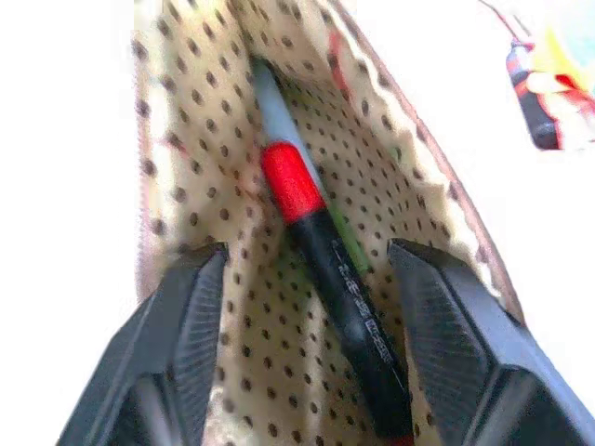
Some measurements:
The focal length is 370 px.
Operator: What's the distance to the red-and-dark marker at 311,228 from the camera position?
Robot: Roughly 13.9 centimetres.
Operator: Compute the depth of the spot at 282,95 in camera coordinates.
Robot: That's 15.3 centimetres.
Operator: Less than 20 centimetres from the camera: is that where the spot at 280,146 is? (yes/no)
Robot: Yes
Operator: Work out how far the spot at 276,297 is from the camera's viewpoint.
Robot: Roughly 13.2 centimetres.
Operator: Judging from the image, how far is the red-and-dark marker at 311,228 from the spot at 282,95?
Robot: Around 5.8 centimetres, point to point.
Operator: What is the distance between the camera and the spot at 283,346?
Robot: The camera is 12.6 centimetres from the spot at 283,346.
